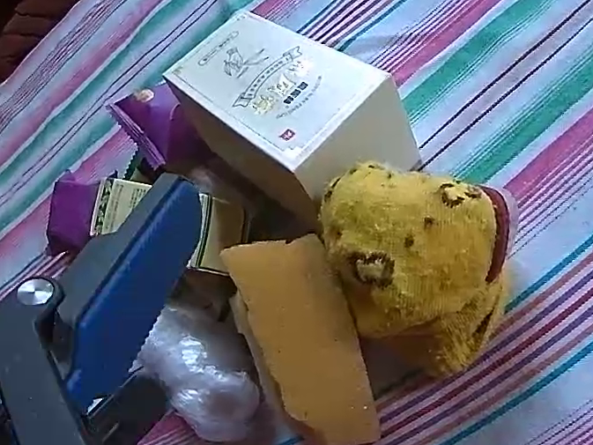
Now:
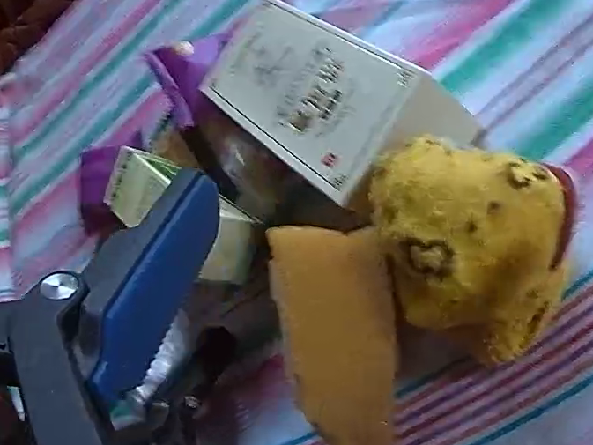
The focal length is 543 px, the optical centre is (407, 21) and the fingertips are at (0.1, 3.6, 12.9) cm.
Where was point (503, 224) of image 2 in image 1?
[437, 238]
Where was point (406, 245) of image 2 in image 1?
[352, 259]
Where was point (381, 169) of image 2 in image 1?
[329, 192]
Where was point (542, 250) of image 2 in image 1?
[476, 263]
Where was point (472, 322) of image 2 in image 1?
[417, 332]
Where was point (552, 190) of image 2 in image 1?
[484, 208]
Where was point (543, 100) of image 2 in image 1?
[483, 129]
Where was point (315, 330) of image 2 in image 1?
[273, 338]
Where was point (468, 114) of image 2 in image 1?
[412, 140]
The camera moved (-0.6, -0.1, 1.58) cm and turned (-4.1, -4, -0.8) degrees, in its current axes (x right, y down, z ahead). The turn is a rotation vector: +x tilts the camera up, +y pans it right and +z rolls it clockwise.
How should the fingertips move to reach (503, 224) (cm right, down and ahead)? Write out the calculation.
Match in image 1: (437, 238)
Lens distortion: too large to triangulate
Depth ≈ 12.8 cm
Right of the camera ≈ 2.4 cm
Down from the camera ≈ 5.1 cm
Offset = (right, down, depth) − fingertips = (2.4, 5.1, 12.8) − (0.1, 3.6, 12.9) = (2.3, 1.5, -0.1) cm
Between the fingers? maybe
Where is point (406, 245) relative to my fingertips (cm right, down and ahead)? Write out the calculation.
Match in image 1: (352, 259)
Lens distortion: too large to triangulate
Depth ≈ 13.4 cm
Right of the camera ≈ 0.0 cm
Down from the camera ≈ 5.9 cm
Offset = (right, down, depth) − fingertips = (0.0, 5.9, 13.4) − (0.1, 3.6, 12.9) = (-0.1, 2.3, 0.5) cm
Between the fingers? no
